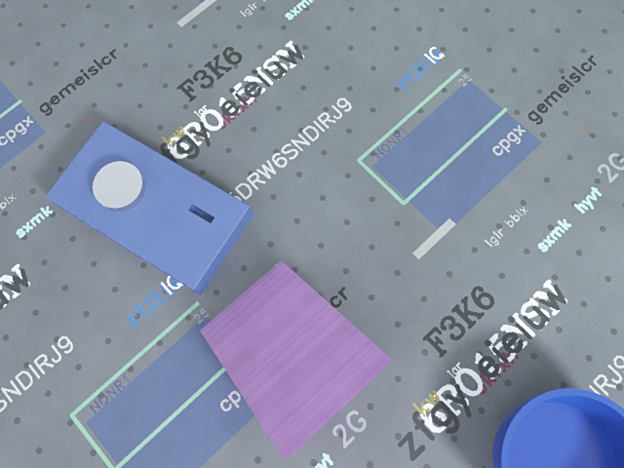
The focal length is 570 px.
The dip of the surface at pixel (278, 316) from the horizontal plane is 41°.
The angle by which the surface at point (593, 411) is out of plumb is 9°.
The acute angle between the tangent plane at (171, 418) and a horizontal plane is 0°.
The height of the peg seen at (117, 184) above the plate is 6 mm.
